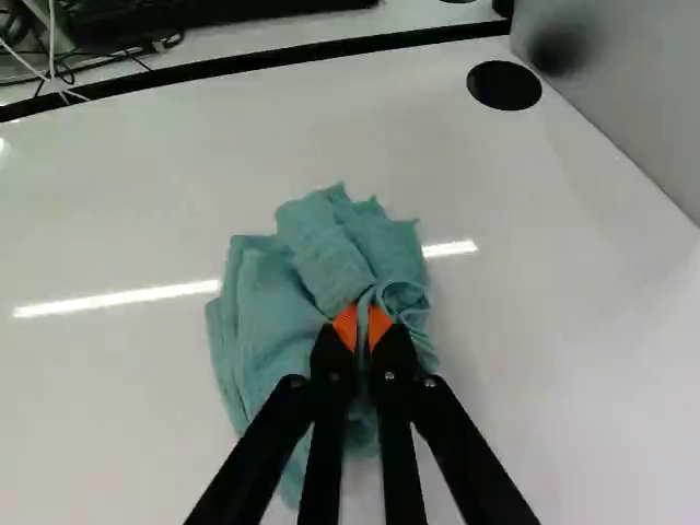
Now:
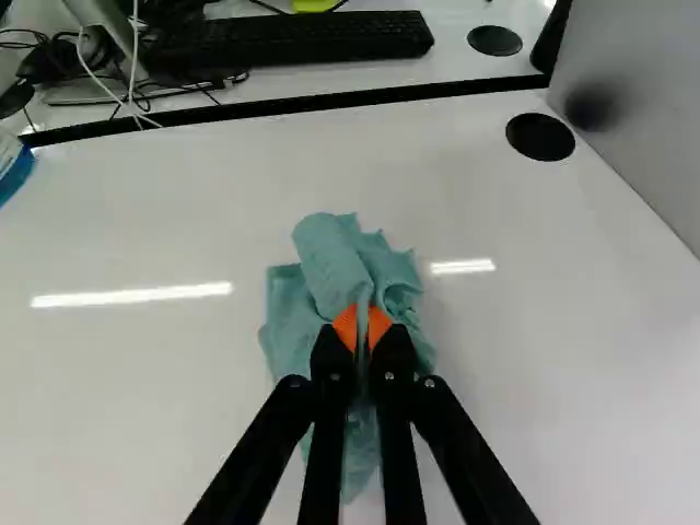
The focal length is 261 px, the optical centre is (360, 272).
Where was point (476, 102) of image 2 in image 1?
[435, 52]
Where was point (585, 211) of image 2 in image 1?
[554, 161]
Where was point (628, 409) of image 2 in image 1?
[605, 368]
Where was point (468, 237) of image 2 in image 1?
[428, 196]
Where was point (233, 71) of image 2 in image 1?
[165, 34]
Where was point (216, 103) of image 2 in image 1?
[147, 69]
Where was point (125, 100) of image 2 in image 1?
[48, 74]
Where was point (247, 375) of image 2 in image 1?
[182, 364]
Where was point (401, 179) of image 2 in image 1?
[354, 139]
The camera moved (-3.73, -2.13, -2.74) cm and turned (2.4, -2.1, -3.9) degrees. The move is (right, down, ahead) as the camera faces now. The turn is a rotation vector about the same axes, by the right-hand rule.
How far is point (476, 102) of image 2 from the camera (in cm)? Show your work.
Same point in image 1: (435, 52)
Lens distortion: small
Without the rotation = (435, 52) rotated by (-2.4, 2.1, 3.9) degrees = (457, 73)
Disparity in y = 73 - 102 = -29 px
Pixels from centre = 73 - 272 = -199 px
Depth = (focal length * move down - pixels from centre * move ahead) / disparity = (261 * (-2.13) - (-199) * (-2.74)) / (-29) = (-555.93 - 545.26) / (-29) = -1101.19 / (-29) = 38.0 cm
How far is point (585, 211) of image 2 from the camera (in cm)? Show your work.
Same point in image 1: (554, 161)
Lens distortion: small
Without the rotation = (554, 161) rotated by (-2.4, 2.1, 3.9) degrees = (573, 185)
Disparity in y = 185 - 211 = -26 px
Pixels from centre = 185 - 272 = -87 px
Depth = (focal length * move down - pixels from centre * move ahead) / disparity = (261 * (-2.13) - (-87) * (-2.74)) / (-26) = (-555.93 - 238.38) / (-26) = -794.31 / (-26) = 30.6 cm
